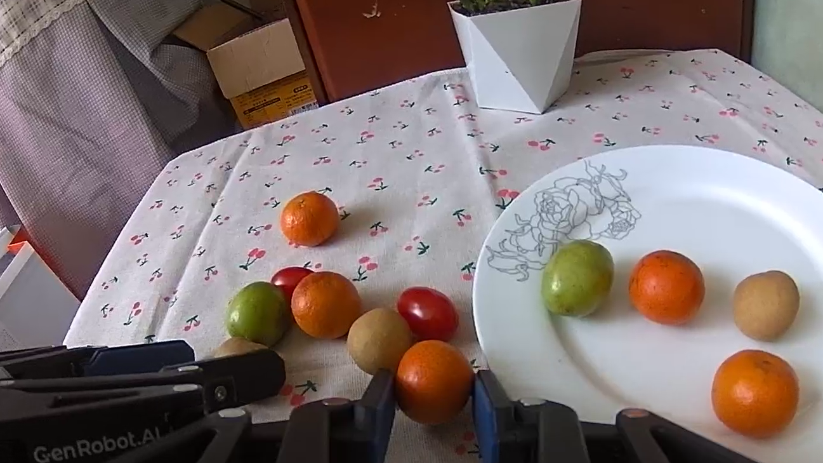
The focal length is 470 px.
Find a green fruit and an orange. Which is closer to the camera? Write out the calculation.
Green fruit: at (577, 278), depth ≈ 17.6 cm
Orange: at (434, 381), depth ≈ 13.6 cm
Depths: 13.6 < 17.6
Closer to the camera: orange
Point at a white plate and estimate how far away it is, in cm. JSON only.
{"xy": [724, 186], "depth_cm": 22.1}
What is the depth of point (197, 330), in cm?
23.3
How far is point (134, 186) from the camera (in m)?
0.487
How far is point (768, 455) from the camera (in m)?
0.120
